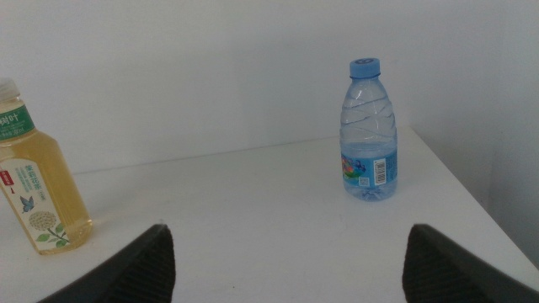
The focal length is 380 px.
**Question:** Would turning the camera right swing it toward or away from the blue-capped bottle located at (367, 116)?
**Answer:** Toward.

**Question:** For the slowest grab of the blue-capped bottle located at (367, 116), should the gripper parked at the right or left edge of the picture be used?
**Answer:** Left.

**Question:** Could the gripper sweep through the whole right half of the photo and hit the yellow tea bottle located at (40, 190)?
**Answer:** No.

